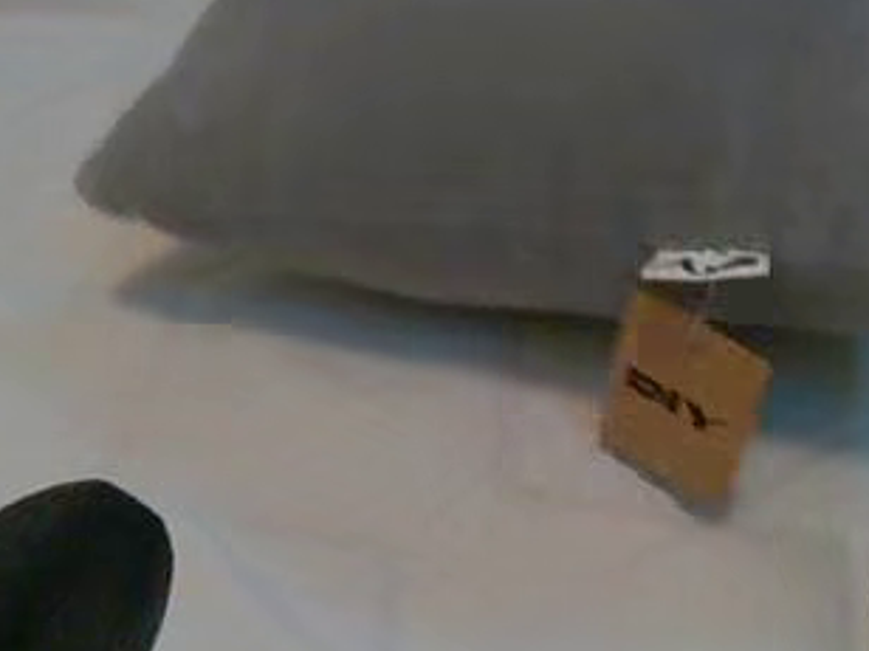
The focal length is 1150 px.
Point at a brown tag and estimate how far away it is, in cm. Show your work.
Pixel: (687, 395)
Edge pixels: (613, 375), (756, 416)
Apparent size = √((756 - 613)² + (416 - 375)²) = 149 px
Real size ≈ 3.8 cm
Depth = focal length · real size / apparent size = 1150 · 3.8 / 149 = 29.3 cm
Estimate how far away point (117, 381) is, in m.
0.343
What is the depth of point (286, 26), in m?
0.303
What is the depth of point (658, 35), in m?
0.257
